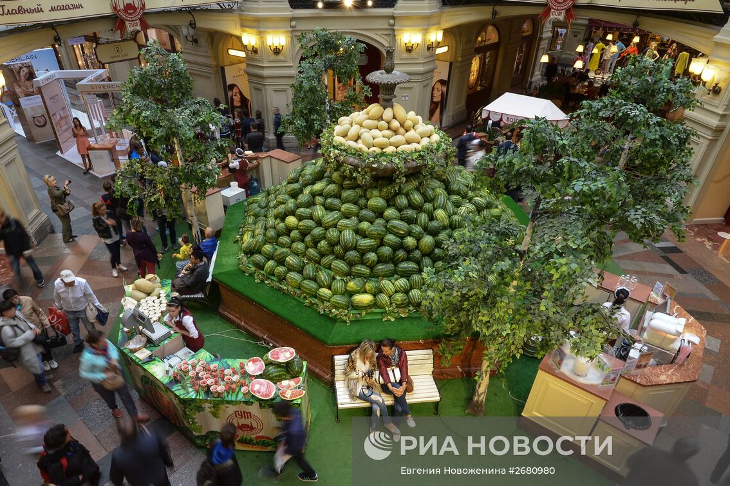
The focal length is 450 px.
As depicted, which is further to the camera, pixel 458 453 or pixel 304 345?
pixel 304 345

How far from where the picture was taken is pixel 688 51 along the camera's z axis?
20221 millimetres

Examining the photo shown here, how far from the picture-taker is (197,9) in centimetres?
1487

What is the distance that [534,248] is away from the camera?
4988 mm

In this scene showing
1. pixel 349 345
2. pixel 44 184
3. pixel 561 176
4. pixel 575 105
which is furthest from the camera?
pixel 575 105

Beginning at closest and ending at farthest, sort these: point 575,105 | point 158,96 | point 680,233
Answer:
point 680,233, point 158,96, point 575,105

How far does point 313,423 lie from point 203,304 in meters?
3.63

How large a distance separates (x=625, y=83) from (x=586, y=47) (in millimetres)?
20684

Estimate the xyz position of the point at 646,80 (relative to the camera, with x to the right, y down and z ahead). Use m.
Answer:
(4.05, -2.33, 6.67)

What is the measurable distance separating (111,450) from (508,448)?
5612 millimetres

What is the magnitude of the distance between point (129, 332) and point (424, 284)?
4.64 meters

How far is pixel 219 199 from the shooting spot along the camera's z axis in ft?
36.2

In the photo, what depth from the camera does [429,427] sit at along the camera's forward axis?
6.67m

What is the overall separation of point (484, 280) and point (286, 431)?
9.62ft

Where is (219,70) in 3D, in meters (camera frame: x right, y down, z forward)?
(-5.67, -6.69, 17.56)

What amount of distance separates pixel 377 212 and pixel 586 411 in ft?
14.3

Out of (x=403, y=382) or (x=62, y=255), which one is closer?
(x=403, y=382)

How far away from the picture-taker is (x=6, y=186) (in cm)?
980

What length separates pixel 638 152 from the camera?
6.29 m

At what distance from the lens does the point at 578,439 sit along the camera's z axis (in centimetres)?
613

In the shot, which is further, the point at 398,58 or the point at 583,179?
the point at 398,58

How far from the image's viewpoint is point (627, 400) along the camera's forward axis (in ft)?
19.1

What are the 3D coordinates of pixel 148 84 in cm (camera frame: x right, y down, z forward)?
(-415, -303, 856)
